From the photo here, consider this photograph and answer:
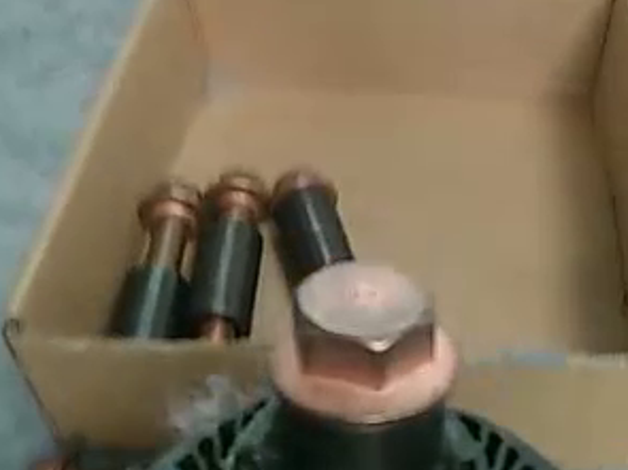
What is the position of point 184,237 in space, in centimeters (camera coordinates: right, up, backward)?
(-3.7, -0.1, -27.8)

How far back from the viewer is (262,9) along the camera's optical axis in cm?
32.1

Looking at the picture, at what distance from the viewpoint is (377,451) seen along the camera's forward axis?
10.4 cm

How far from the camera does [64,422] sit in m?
0.234

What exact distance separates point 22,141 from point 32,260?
4.65 inches

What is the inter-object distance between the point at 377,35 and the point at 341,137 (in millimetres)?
37

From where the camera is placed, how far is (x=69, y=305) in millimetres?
241

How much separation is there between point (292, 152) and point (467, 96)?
0.223ft

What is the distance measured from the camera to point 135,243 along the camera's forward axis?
0.282 metres

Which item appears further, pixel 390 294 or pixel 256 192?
pixel 256 192

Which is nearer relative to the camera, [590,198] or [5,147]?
[590,198]

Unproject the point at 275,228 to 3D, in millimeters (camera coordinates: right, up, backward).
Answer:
(-11, 2, -287)

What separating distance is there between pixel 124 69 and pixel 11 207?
0.065 metres

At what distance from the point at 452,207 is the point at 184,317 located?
93 millimetres

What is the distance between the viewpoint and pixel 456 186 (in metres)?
0.306

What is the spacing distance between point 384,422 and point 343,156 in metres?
0.220

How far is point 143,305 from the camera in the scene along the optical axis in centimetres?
25.6

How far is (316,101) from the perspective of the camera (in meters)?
0.338

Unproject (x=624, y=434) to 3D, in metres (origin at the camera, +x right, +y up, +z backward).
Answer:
(0.073, -0.047, -0.220)

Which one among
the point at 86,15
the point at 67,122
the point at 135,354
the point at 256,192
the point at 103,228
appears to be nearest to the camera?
the point at 135,354

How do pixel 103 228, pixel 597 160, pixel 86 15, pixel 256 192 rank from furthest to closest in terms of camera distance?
1. pixel 86 15
2. pixel 597 160
3. pixel 256 192
4. pixel 103 228

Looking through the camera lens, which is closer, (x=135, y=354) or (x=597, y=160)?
(x=135, y=354)

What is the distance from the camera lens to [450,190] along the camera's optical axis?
1.000ft
